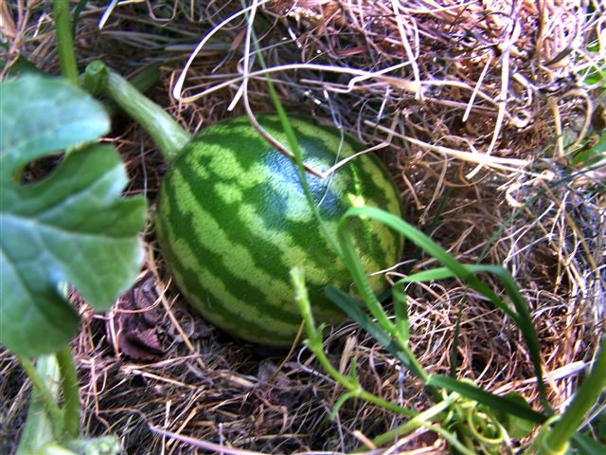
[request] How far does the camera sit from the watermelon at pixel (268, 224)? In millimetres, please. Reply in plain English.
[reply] The watermelon at pixel (268, 224) appears at a camera distance of 363 millimetres.
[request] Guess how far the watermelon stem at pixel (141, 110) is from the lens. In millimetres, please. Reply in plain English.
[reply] The range from the camera to the watermelon stem at pixel (141, 110) is 415 millimetres.
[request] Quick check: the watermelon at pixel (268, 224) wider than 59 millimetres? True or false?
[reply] True
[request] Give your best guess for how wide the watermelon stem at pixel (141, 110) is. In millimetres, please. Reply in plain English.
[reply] Width-wise, the watermelon stem at pixel (141, 110) comes in at 12 millimetres.
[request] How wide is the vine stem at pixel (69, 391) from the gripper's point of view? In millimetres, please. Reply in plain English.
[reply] The real-world width of the vine stem at pixel (69, 391) is close to 6 millimetres.
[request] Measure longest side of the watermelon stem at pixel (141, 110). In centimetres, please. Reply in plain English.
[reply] From one end to the other, the watermelon stem at pixel (141, 110) is roughly 6 centimetres.
